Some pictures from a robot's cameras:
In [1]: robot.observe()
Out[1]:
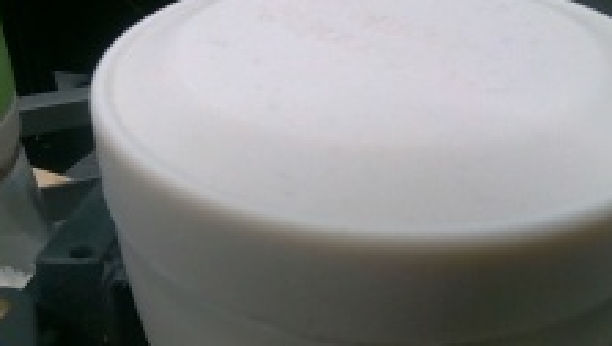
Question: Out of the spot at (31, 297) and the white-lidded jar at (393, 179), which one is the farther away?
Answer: spot at (31, 297)

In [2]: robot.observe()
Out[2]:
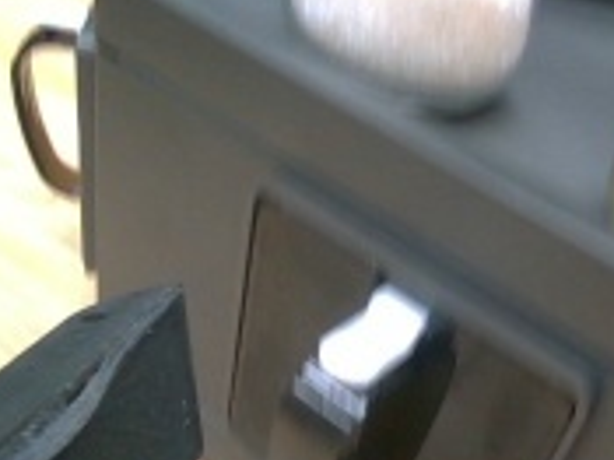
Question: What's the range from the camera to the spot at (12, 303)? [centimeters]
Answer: 27.2

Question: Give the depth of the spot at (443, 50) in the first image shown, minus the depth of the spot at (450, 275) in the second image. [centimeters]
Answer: -8.8

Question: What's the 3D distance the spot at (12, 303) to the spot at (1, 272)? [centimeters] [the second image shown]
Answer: 1.7

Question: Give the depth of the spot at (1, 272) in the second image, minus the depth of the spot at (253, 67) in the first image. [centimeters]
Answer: 22.2

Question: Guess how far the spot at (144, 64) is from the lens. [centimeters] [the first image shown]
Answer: 6.2

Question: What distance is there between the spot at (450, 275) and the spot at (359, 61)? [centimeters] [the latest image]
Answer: 6.4

